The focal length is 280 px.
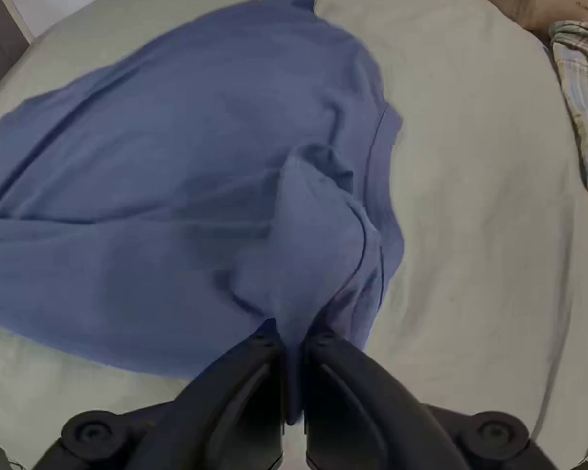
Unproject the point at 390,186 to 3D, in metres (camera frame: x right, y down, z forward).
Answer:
(0.069, -0.034, 0.188)

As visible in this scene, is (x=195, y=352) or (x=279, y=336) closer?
(x=279, y=336)

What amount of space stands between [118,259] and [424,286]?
21.7 centimetres

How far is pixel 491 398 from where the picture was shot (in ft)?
0.421

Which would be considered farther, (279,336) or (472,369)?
(472,369)

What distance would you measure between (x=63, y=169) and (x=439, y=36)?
0.469m

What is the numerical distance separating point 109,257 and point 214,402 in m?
0.177

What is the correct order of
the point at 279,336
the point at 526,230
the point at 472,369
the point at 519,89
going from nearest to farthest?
the point at 279,336, the point at 472,369, the point at 526,230, the point at 519,89

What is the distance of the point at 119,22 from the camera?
385 millimetres

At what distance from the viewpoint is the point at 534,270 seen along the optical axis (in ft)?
0.504

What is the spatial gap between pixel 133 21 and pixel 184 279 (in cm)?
53.2

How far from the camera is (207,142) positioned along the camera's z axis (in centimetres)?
21.0

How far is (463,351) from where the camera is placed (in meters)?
0.143

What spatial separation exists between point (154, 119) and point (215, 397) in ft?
0.822

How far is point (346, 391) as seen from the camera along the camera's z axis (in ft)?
0.221

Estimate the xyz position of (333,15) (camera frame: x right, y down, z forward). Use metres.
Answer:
(0.053, -0.287, 0.287)

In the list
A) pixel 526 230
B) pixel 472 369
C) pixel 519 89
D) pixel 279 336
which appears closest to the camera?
pixel 279 336

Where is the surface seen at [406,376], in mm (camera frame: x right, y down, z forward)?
(65, 84, 142)

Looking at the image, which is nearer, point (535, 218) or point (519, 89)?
point (535, 218)

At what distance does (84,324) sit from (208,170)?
6.20 inches

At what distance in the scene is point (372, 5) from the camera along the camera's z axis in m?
0.298

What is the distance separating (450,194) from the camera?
18.3 cm

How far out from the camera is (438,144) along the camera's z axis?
0.655 ft
